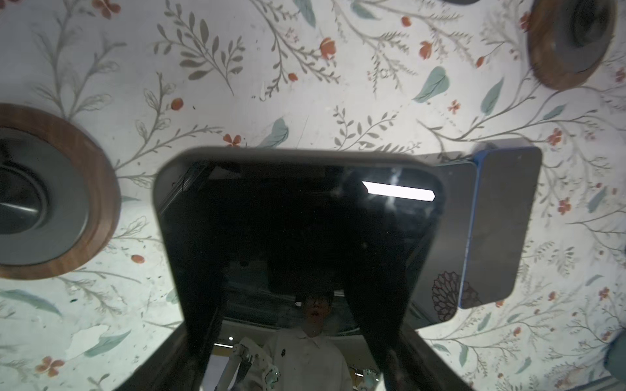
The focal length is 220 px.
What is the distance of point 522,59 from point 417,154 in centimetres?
11.2

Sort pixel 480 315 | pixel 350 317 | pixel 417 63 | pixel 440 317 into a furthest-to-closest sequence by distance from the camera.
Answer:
1. pixel 480 315
2. pixel 440 317
3. pixel 417 63
4. pixel 350 317

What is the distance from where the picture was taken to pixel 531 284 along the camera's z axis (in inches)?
8.99

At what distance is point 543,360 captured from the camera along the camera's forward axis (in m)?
0.263

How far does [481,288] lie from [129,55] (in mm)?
318

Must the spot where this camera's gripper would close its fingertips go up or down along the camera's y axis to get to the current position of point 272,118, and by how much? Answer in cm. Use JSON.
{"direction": "up", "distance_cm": 9.7}

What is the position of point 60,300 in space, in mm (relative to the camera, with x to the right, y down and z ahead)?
(-151, 64, 139)

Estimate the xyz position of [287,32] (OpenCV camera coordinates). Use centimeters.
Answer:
(-0.7, -9.4, 13.7)

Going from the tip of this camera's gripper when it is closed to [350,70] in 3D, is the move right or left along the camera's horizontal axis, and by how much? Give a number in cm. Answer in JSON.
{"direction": "right", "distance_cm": 3.6}

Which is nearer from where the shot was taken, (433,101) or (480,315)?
(433,101)

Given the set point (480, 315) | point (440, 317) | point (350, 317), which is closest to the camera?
point (350, 317)

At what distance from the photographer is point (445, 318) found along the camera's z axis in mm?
201

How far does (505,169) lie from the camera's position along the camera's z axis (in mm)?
181

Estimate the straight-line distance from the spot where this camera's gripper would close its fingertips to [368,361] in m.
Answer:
0.031

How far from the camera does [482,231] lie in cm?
18.9

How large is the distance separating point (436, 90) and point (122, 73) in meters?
0.208

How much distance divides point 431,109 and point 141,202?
21.3 centimetres

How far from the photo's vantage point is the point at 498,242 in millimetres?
195

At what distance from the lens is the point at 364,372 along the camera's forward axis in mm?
90

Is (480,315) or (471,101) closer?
(471,101)

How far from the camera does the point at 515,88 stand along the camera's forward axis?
7.03 inches

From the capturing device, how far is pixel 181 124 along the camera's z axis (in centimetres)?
13.5

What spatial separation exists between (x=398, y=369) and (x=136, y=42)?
183 millimetres

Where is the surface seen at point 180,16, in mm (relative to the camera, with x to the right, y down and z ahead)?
(-67, -94, 124)

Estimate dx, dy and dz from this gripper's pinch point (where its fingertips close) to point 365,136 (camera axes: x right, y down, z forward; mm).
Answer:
(49, -90, 65)

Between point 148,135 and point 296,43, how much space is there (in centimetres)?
10.6

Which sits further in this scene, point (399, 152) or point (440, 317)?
point (440, 317)
